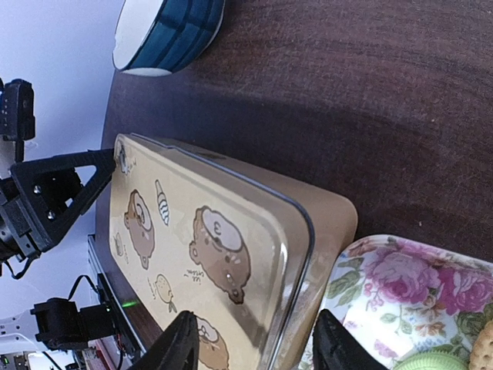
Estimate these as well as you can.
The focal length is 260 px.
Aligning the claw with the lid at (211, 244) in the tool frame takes 1.8 cm to the left and 2.3 cm up.
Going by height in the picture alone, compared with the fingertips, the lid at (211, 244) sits higher.
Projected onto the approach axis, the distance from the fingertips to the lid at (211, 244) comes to 2.2 cm.
